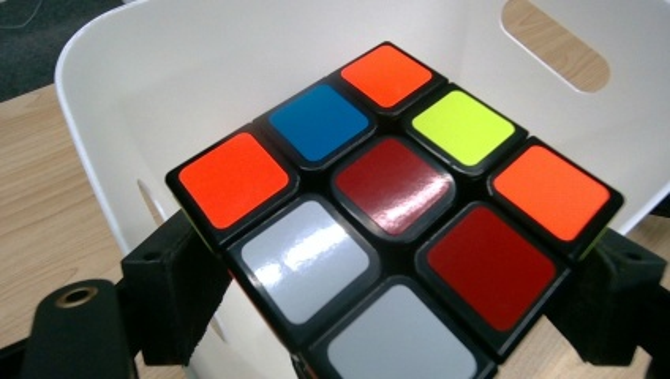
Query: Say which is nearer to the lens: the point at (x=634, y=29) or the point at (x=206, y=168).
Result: point at (x=206, y=168)
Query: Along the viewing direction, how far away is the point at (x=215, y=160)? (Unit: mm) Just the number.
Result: 54
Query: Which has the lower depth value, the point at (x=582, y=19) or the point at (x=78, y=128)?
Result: point at (x=78, y=128)
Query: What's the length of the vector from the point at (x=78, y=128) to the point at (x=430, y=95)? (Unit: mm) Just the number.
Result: 117
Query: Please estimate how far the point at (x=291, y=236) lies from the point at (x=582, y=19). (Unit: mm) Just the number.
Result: 238
